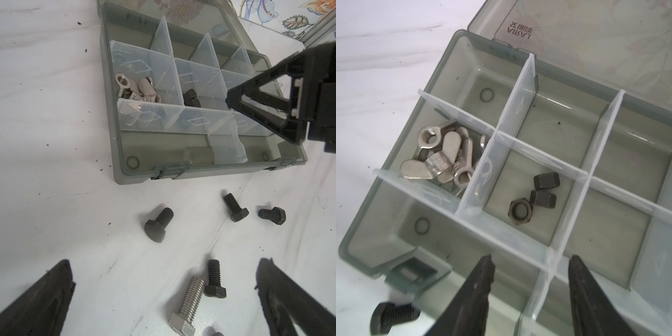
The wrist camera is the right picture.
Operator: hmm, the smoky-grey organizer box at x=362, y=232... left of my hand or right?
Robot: left
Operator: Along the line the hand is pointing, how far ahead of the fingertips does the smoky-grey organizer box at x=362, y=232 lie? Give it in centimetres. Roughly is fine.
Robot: 5
